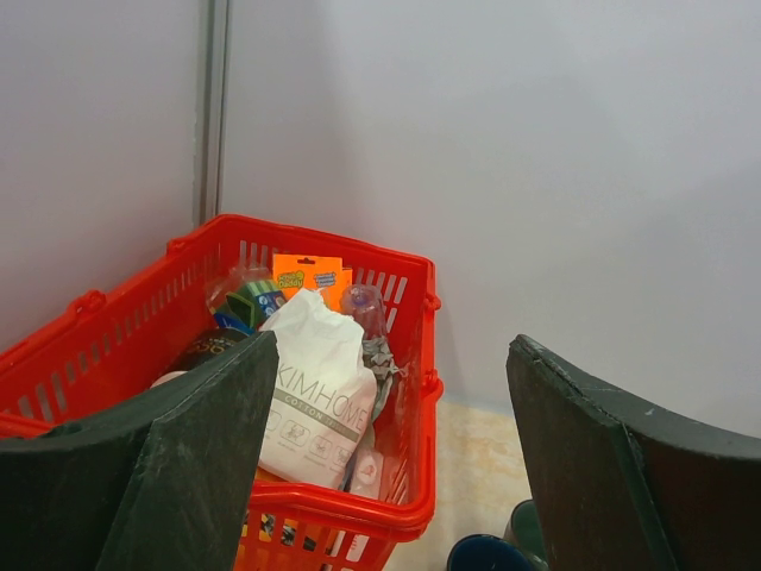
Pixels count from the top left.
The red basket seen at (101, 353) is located thirty-eight centimetres from the end effector's fingertips.
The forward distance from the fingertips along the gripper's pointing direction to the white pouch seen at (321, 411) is ten centimetres.
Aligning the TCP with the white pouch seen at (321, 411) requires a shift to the left.
